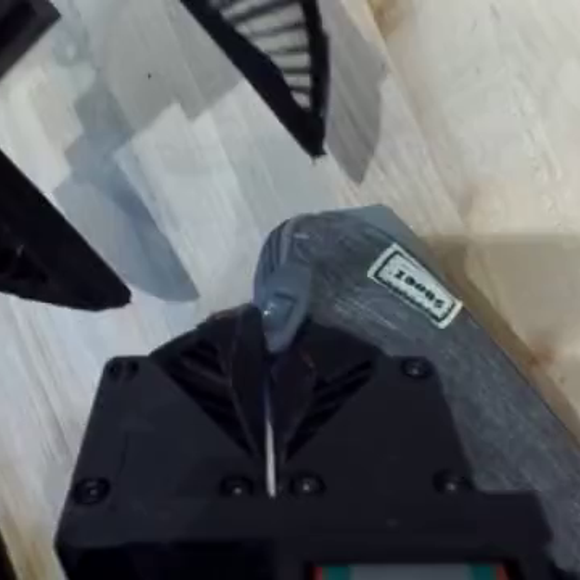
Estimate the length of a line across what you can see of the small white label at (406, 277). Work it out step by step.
Actual size ≈ 3.5 cm
Edge pixels: (379, 257), (456, 315)
Size in the image = √((456 - 379)² + (315 - 257)²) = 96 px
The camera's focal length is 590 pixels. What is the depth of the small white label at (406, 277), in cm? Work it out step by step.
Depth = focal length × actual size / size in the image = 590 × 3.5 / 96 = 21.5 cm
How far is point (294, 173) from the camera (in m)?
0.29
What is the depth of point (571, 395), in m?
0.26
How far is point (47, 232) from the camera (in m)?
0.23
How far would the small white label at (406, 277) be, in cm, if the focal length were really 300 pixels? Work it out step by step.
Depth = focal length × actual size / size in the image = 300 × 3.5 / 96 = 10.9 cm
